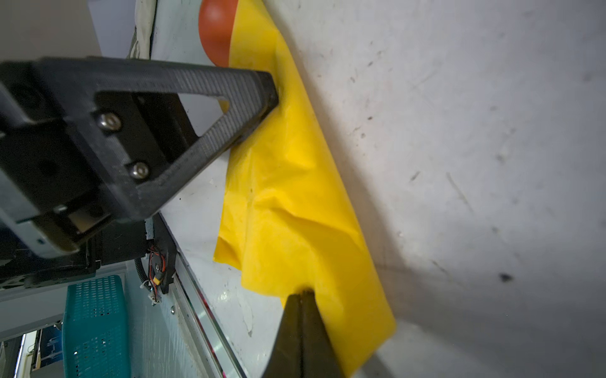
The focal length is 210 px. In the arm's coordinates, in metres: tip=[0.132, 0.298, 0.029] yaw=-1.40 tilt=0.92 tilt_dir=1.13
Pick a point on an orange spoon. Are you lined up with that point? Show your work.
Orange spoon: at (216, 29)
Spot straight below the gripper: (316, 294)
Gap right in the image ≈ -0.049 m
Gap up in the image ≈ 0.133 m
Image right, in the arm's axes = (cos(yaw), sin(yaw)) = (cos(-1.40), sin(-1.40)) = (0.170, -0.985)
Image up, in the arm's axes = (-sin(yaw), cos(yaw)) = (0.985, 0.170)
Move = gap right × image right + gap up × image up = -0.049 × (0.170, -0.985) + 0.133 × (0.985, 0.170) = (0.123, 0.071) m
Target = tip + move = (0.132, 0.298) + (0.123, 0.071) = (0.255, 0.369) m
Distance to move = √(0.123² + 0.071²) = 0.142 m
Lined up (within 0.02 m)? 0.142 ≥ 0.02, so no
